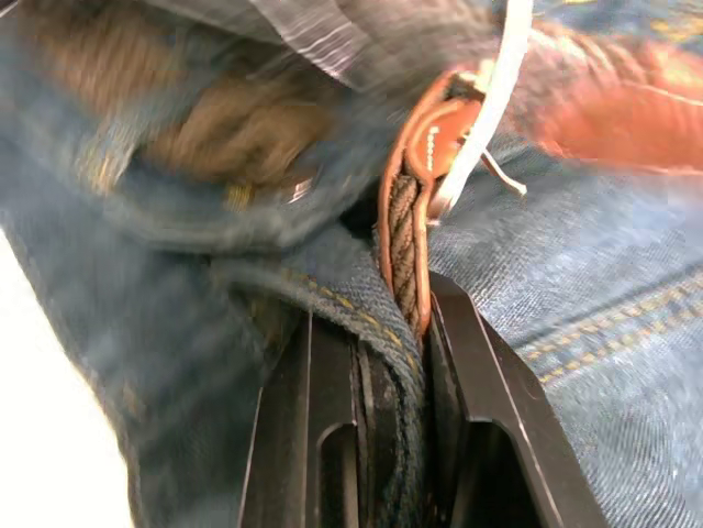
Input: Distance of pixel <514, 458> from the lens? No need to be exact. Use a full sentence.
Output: Pixel <514, 458> sits 5 cm from the camera.
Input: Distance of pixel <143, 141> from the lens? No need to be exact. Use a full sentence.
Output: Pixel <143, 141> sits 11 cm from the camera.
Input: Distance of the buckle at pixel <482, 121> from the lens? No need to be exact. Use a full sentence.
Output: The buckle at pixel <482, 121> sits 7 cm from the camera.
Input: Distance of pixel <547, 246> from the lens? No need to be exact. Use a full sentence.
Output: Pixel <547, 246> sits 11 cm from the camera.
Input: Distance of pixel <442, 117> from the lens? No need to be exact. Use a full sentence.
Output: Pixel <442, 117> sits 8 cm from the camera.
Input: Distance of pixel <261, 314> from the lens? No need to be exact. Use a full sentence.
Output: Pixel <261, 314> sits 9 cm from the camera.
